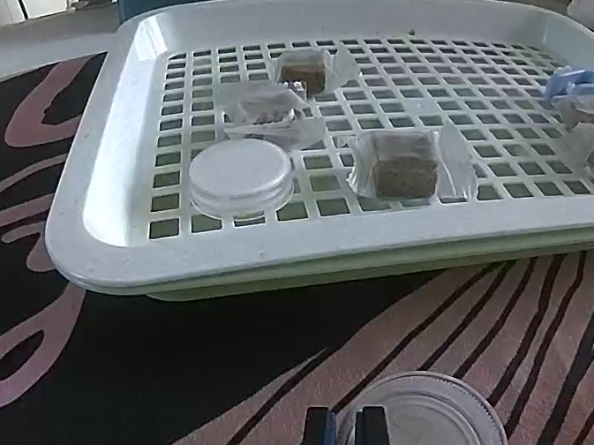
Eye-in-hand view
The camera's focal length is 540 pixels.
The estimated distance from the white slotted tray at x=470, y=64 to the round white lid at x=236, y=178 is 8 inches.
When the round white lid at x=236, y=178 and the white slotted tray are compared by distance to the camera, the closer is the round white lid.
